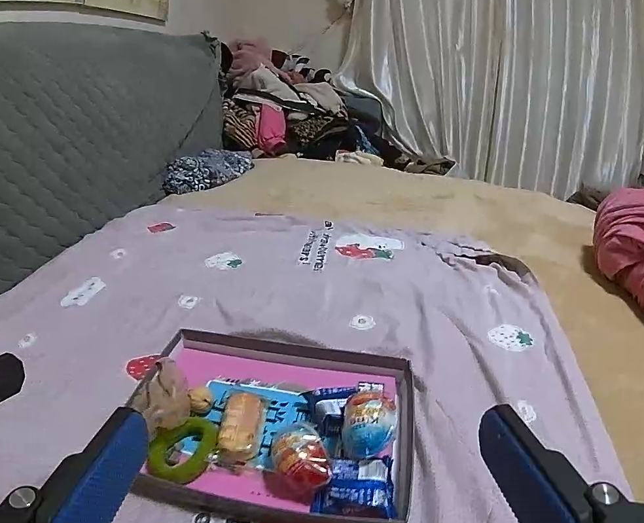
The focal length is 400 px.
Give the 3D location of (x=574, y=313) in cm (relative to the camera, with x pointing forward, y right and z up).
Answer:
(64.7, 47.8, -8.8)

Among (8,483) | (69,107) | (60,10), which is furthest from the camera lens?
(60,10)

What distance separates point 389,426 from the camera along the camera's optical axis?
0.348m

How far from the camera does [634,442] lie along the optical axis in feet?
1.194

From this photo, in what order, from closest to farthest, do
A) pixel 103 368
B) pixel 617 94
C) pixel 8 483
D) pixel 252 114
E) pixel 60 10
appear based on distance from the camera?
1. pixel 8 483
2. pixel 103 368
3. pixel 60 10
4. pixel 252 114
5. pixel 617 94

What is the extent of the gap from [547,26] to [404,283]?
254.0 cm

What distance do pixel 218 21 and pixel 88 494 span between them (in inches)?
100.56

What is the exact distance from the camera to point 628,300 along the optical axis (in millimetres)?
696

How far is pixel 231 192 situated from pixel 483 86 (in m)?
1.957

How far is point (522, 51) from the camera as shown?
2162mm

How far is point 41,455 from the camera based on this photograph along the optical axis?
319 millimetres

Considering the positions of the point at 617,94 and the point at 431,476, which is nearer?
the point at 431,476

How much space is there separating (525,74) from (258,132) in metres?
1.826

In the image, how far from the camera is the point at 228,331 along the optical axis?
55.6 centimetres

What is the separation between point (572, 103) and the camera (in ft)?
7.361

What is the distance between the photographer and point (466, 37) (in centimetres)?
220.3

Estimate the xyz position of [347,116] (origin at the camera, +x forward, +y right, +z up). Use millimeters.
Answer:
(2092, 141, 789)

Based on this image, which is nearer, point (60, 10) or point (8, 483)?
point (8, 483)

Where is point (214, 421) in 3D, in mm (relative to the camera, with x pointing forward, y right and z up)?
(412, -120, -177)

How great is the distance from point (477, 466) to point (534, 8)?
2.833 meters

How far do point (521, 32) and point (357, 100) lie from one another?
1244 mm

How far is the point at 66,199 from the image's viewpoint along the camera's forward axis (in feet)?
2.798

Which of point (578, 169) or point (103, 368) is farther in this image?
point (578, 169)
